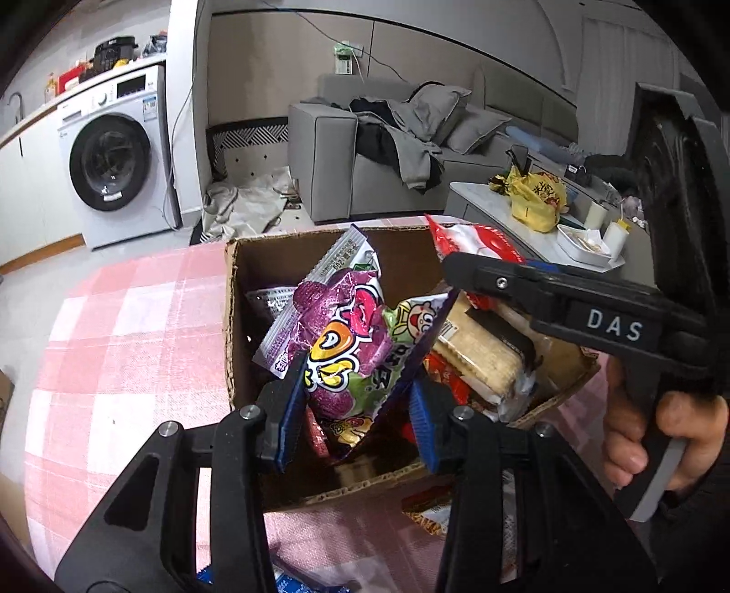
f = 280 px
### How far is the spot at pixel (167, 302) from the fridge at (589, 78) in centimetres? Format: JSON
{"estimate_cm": null}

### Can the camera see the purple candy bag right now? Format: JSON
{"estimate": true}

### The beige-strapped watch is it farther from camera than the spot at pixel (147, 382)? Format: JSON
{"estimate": null}

